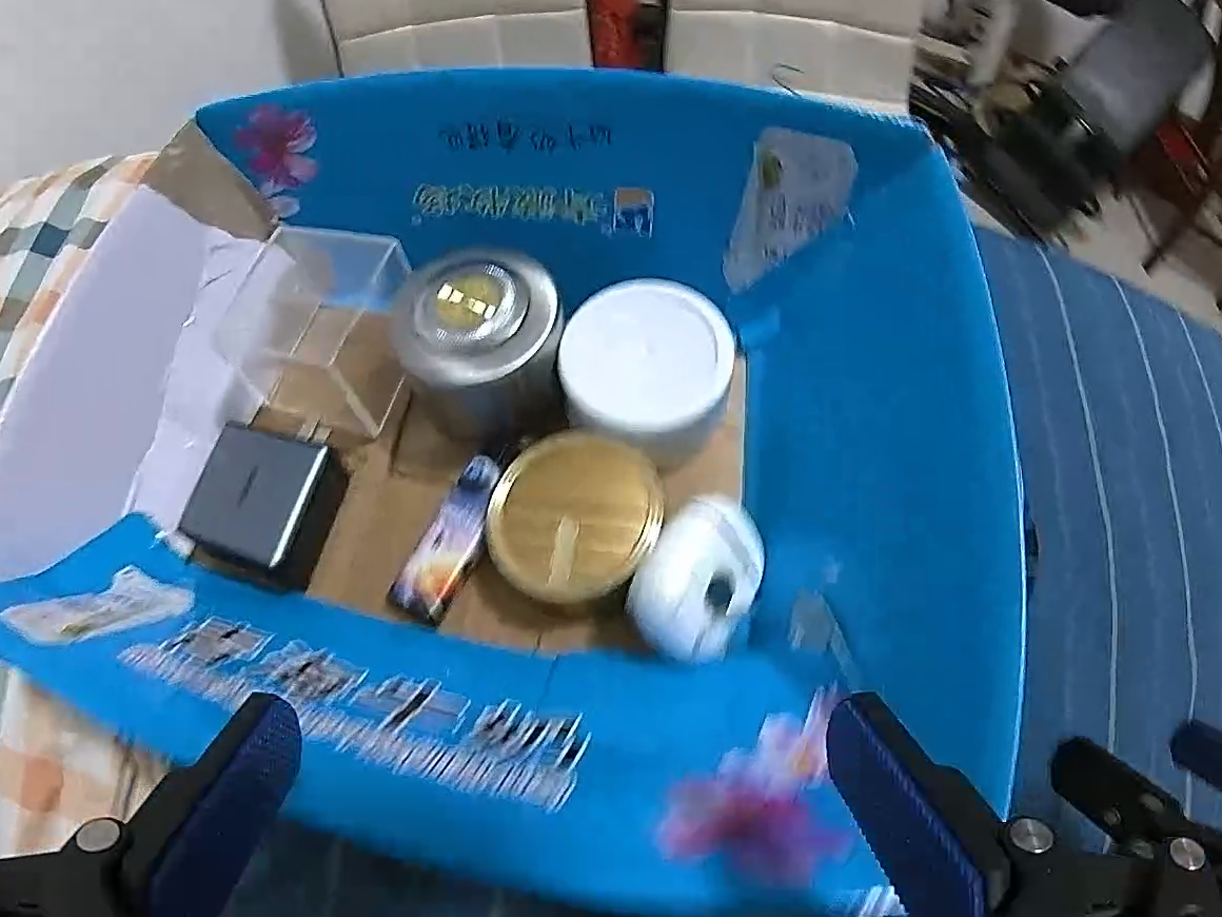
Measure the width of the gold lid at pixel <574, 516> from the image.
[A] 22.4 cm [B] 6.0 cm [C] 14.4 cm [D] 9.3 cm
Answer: [B] 6.0 cm
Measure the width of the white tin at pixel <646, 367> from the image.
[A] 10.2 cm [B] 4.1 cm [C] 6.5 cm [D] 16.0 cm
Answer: [C] 6.5 cm
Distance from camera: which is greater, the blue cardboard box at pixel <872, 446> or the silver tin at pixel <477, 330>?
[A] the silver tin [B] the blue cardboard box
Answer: [A] the silver tin
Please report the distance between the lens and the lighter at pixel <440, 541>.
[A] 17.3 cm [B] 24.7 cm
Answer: [B] 24.7 cm
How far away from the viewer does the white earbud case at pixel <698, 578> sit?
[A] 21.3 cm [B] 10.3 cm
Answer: [A] 21.3 cm
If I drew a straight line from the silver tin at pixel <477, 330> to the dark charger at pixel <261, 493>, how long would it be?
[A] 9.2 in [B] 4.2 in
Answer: [B] 4.2 in
